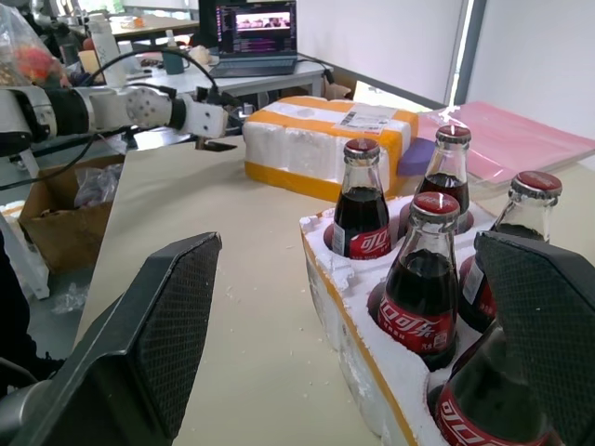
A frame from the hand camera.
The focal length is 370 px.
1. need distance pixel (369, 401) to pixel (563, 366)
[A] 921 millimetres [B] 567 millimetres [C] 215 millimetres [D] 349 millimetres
C
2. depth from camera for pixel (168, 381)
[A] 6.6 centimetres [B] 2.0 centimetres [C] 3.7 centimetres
A
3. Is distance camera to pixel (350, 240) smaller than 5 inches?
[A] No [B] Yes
A
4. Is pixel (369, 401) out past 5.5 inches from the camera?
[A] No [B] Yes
B
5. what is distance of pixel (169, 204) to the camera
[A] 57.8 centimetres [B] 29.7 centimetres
A
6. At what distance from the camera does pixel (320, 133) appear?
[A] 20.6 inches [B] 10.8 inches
A
